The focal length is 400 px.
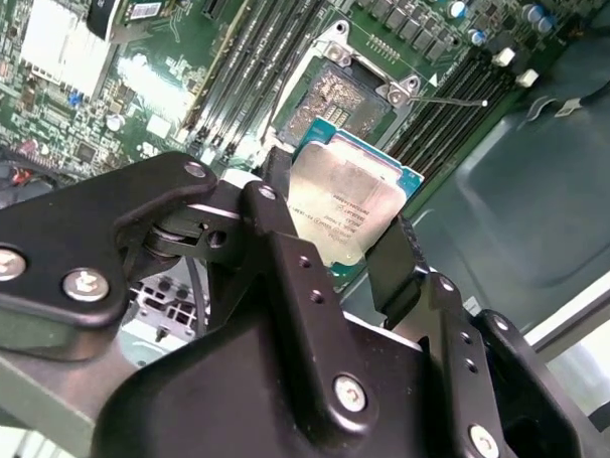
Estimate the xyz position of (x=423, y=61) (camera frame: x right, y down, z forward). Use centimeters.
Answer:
(7.3, -10.3, 24.4)

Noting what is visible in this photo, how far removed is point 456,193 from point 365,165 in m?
0.15

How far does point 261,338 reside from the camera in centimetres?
7.5

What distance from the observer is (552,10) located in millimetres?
228

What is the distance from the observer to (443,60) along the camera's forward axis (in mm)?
243

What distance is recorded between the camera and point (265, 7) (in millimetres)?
228

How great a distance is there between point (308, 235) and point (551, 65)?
0.20 metres

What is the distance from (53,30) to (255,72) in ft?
0.39

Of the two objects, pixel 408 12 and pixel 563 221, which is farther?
pixel 408 12

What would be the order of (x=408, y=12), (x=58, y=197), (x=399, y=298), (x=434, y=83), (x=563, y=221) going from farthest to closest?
(x=434, y=83), (x=408, y=12), (x=563, y=221), (x=399, y=298), (x=58, y=197)

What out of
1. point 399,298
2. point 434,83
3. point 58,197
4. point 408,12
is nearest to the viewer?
point 58,197

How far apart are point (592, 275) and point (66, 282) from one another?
0.555 feet

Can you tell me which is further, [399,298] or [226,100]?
[226,100]

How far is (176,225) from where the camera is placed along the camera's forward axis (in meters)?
0.10

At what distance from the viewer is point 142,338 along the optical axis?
255mm

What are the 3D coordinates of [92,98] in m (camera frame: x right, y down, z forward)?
(-0.138, -0.085, 0.256)

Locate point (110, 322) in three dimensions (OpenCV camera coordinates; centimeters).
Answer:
(-3.1, 1.5, 6.2)

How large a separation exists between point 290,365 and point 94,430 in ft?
0.10

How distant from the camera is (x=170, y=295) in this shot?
1.144 ft

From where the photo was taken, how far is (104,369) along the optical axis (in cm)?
6.4

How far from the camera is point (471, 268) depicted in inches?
8.64

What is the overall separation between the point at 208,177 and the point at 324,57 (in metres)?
0.17

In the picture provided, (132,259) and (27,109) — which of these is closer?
(132,259)
